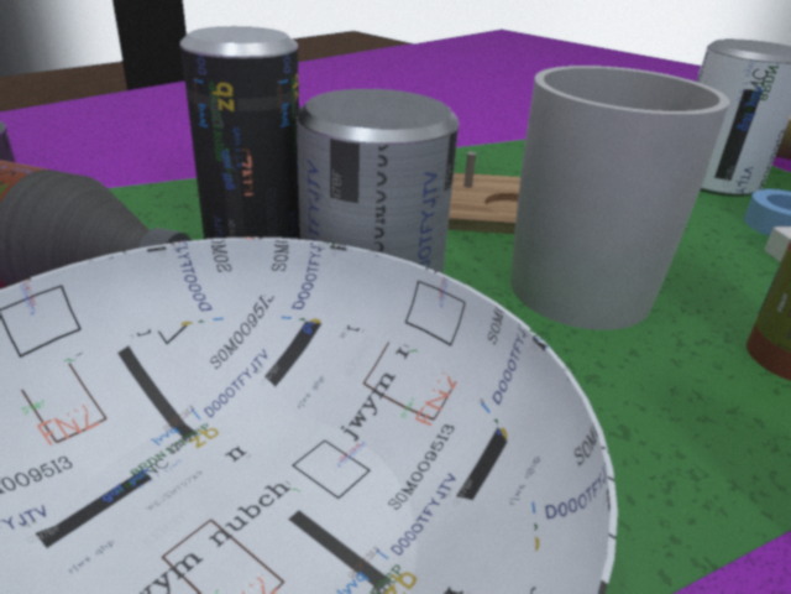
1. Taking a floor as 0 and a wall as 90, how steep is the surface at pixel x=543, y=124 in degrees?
~90°
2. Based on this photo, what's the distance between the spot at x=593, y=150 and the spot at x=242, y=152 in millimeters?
~162 mm
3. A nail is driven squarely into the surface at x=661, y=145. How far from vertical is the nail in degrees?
~89°
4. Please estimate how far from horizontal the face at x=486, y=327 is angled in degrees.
~75°
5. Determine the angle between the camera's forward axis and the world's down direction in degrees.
~58°
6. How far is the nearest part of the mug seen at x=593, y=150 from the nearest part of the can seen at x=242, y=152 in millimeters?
~116 mm
